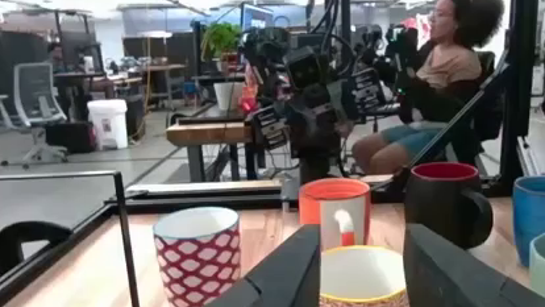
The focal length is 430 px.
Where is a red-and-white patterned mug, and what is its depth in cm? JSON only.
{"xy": [208, 273], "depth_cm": 39.8}
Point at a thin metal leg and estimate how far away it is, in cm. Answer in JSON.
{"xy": [123, 219], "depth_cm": 33.7}
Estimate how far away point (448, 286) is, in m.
0.08
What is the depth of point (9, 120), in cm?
430.1
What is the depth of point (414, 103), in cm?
214.1
